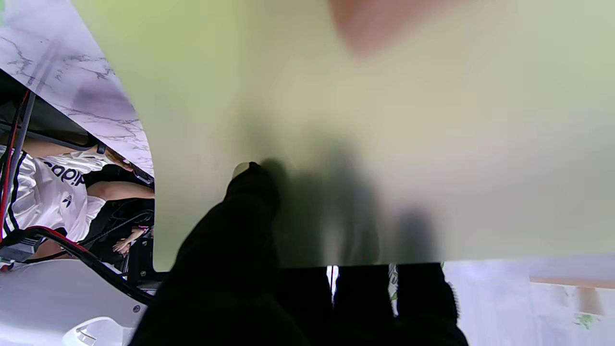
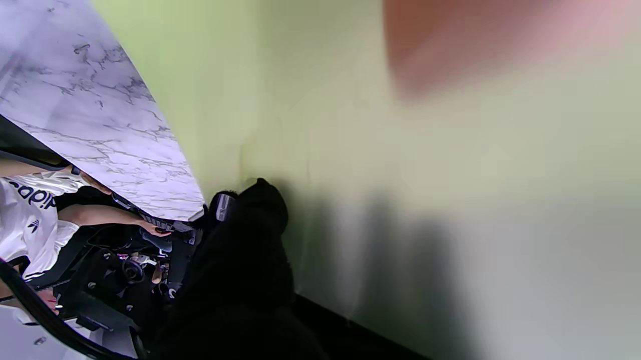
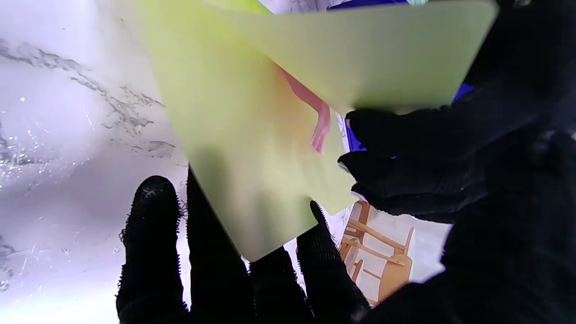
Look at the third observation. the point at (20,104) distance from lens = 120 mm
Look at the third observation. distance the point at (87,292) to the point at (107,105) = 116 mm
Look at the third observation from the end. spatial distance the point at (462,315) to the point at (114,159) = 1208 mm
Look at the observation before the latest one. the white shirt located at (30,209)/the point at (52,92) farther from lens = The white shirt located at (30,209)
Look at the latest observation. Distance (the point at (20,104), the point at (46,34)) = 39 mm
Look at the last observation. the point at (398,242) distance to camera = 656 mm
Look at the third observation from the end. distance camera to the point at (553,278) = 433 mm
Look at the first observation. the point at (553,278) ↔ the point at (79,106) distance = 771 mm
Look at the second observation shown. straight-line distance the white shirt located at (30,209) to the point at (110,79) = 1120 mm
